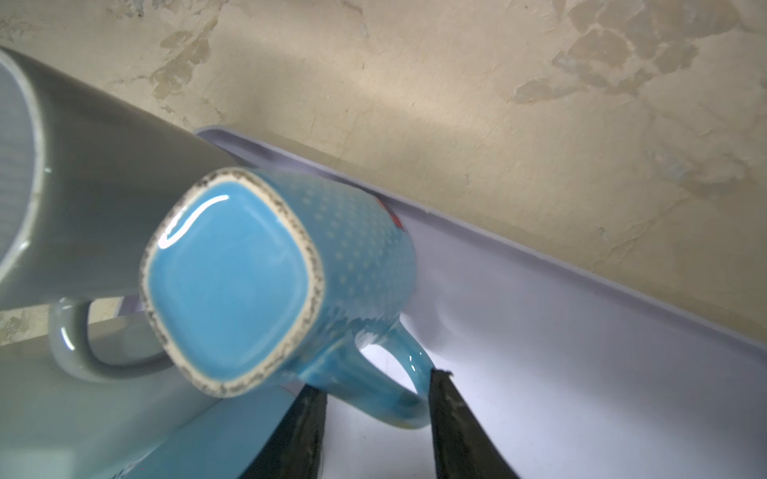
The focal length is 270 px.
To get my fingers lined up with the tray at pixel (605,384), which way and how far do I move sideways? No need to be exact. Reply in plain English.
Relative to the jaws, the side-to-side position of the tray is 12 centimetres right.
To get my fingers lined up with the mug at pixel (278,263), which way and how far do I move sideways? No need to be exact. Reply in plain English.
Relative to the jaws, the side-to-side position of the mug at pixel (278,263) is 2 centimetres left.
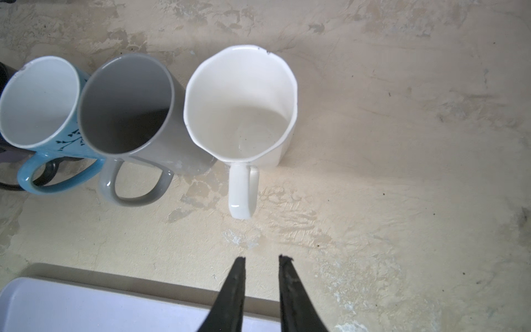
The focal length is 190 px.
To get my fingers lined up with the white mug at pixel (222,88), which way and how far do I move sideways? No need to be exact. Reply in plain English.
Relative to the jaws, the side-to-side position of the white mug at pixel (222,88) is 3 centimetres left.
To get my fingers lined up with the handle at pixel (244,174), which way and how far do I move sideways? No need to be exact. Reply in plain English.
Relative to the jaws, the side-to-side position of the handle at pixel (244,174) is 1 centimetre left.
